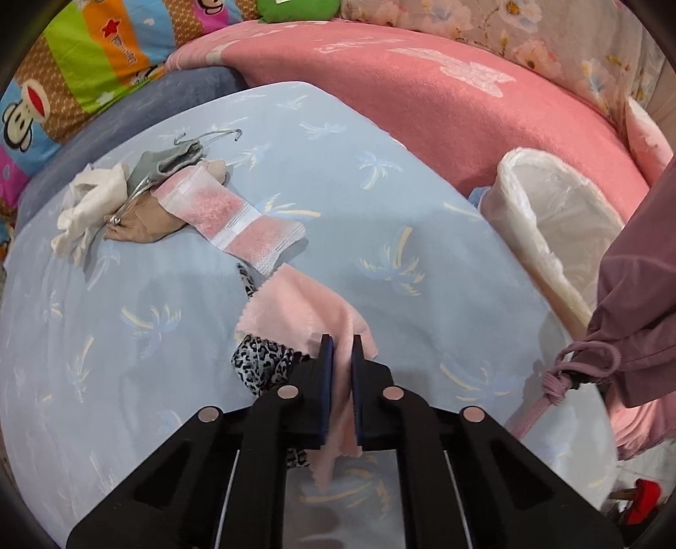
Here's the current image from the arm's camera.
[request] What is the Euclidean distance between the point at (483, 396) and the pale-blue bench located at (127, 296)? Answer in centimeters.
[reply] Roughly 24.3 cm
[request] Can you measure the soft pink fleece rag located at (302, 315) to the point at (385, 458)? Answer in centimeters.
[reply] Roughly 8.4 cm
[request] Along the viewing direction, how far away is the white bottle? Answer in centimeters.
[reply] I can't answer that: there isn't a white bottle in the photo.
